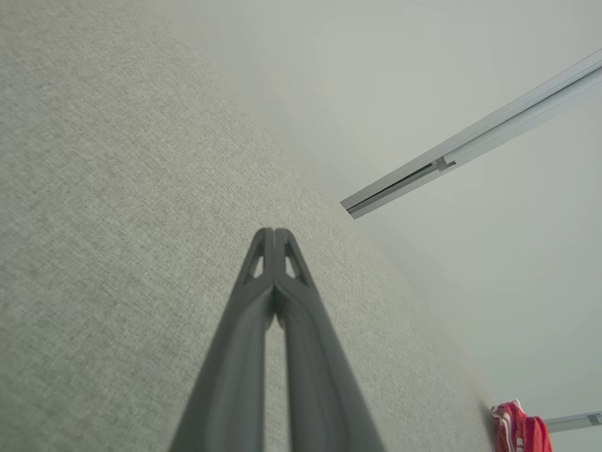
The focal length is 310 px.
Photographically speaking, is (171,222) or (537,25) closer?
(171,222)

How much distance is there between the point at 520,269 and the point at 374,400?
2.413 feet

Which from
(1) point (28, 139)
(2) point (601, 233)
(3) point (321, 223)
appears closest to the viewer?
(1) point (28, 139)

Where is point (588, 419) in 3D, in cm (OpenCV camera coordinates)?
(95.4, 64.4, 103.0)

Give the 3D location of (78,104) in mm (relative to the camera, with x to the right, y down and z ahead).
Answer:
(-127, -70, 164)

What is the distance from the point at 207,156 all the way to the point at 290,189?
0.107 meters

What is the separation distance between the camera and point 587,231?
2.325ft

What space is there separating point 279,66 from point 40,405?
0.645m

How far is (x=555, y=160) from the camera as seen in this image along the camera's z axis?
63.7 cm

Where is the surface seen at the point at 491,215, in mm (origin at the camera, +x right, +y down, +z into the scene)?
(443, -27, 730)

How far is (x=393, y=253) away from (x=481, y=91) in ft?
1.398

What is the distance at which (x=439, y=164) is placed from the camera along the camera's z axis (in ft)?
2.256

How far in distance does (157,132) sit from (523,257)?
87.5 cm

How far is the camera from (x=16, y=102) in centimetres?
13.8

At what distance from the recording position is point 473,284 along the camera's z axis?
2.788 feet

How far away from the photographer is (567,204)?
684mm

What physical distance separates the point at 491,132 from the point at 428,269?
378 mm

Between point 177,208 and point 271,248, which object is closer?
point 271,248

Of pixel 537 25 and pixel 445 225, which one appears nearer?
pixel 537 25

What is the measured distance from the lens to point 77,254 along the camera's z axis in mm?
130

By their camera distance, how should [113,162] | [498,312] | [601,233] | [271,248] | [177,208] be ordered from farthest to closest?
[498,312], [601,233], [177,208], [113,162], [271,248]

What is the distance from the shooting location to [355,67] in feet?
1.944

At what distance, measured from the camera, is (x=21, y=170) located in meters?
0.126
